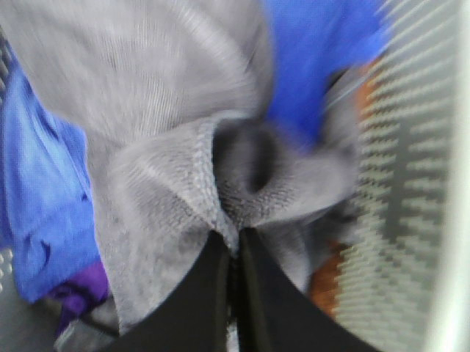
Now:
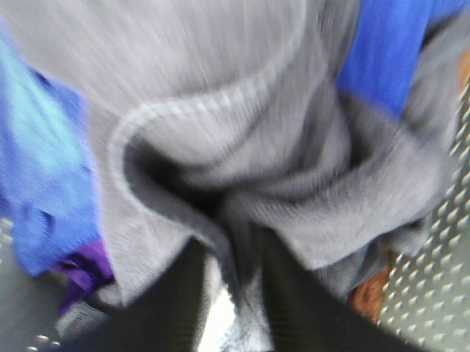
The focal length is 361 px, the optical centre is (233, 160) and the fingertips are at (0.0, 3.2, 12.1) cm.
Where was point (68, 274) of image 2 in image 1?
[61, 301]
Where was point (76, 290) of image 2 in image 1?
[70, 313]
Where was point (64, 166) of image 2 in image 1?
[63, 200]
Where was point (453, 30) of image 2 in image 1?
[351, 74]
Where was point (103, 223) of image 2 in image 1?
[99, 239]
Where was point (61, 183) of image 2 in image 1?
[59, 215]
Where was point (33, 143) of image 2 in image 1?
[38, 181]
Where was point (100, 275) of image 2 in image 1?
[91, 299]
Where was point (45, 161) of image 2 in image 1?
[46, 197]
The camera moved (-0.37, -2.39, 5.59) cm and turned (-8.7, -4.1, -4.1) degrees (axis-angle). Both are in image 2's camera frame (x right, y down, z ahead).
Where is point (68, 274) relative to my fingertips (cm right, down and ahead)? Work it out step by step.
Same point in image 1: (61, 301)
Lens distortion: small
Without the rotation = (61, 301) rotated by (8.7, 4.1, 4.1) degrees = (91, 227)
Disparity in y = 227 - 274 = -47 px
Pixels from centre = 227 - 160 = 67 px
Depth = (focal length × move down - pixels from centre × move ahead) / disparity = (361 × (-2.39) - 67 × 5.59) / (-47) = (-862.79 - 374.53) / (-47) = -1237.32 / (-47) = 26.3 cm
Right of the camera ≈ -11.9 cm
Down from the camera ≈ 8.3 cm
Offset = (right, down, depth) - fingertips = (-11.9, 8.3, 26.3) - (0.0, 3.2, 12.1) = (-11.9, 5.1, 14.2) cm
Between the fingers? no
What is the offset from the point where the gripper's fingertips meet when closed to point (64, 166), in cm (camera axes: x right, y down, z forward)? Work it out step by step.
Same point in image 1: (63, 200)
Lens distortion: small
Without the rotation = (63, 200) rotated by (8.7, 4.1, 4.1) degrees = (94, 134)
Disparity in y = 134 - 166 = -32 px
Pixels from centre = 134 - 160 = -26 px
Depth = (focal length × move down - pixels from centre × move ahead) / disparity = (361 × (-2.39) - (-26) × 5.59) / (-32) = (-862.79 - (-145.34)) / (-32) = -717.45 / (-32) = 22.4 cm
Right of the camera ≈ -10.3 cm
Down from the camera ≈ 0.4 cm
Offset = (right, down, depth) - fingertips = (-10.3, 0.4, 22.4) - (0.0, 3.2, 12.1) = (-10.3, -2.8, 10.3) cm
Between the fingers? no
